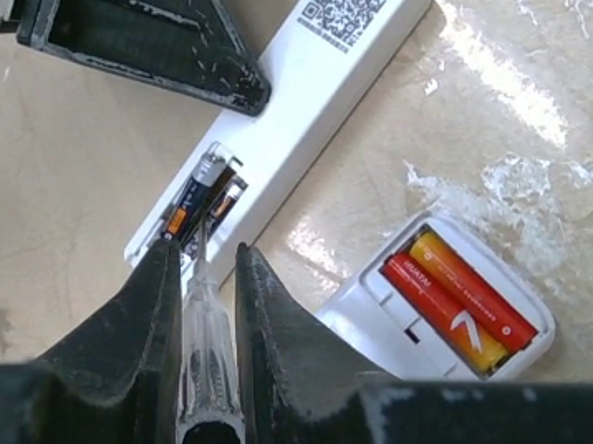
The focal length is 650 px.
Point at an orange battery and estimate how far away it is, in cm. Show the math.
Location: (431, 252)
Edge pixels: (418, 237), (526, 345)
Size in pixels = √((526 − 418)² + (345 − 237)²) = 153 px
Actual size ≈ 4.3 cm
Distance = focal length × actual size / size in pixels = 650 × 4.3 / 153 = 18.3 cm
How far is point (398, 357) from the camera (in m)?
0.20
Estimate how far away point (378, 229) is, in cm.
22.6
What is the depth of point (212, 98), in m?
0.23
